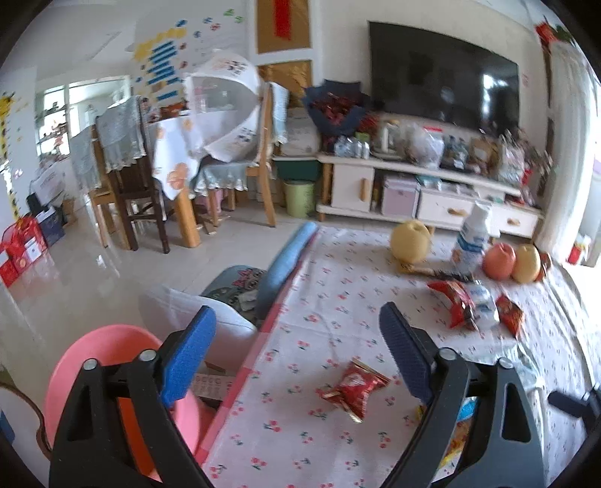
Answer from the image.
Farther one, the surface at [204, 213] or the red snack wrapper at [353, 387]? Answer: the surface at [204, 213]
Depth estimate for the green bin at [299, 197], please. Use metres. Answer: roughly 1.52 metres
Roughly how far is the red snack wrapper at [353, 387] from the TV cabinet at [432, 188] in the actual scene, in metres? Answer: roughly 1.38 metres
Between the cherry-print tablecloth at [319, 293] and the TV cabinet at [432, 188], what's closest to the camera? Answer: the cherry-print tablecloth
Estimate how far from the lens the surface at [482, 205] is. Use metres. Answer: roughly 0.31 metres
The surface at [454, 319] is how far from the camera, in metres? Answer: roughly 0.25 metres
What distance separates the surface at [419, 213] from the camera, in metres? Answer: roughly 1.28 metres
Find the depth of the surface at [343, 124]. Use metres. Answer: roughly 1.22 metres
